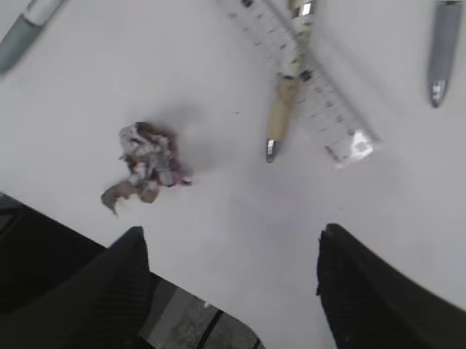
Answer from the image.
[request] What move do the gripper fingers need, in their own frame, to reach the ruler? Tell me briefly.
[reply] That's 5.4 cm right, 1.5 cm up and 9.2 cm forward.
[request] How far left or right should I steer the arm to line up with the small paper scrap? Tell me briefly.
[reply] 4.7 cm left to line up with the small paper scrap.
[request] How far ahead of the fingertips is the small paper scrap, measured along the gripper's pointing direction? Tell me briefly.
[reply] 9.9 cm more.
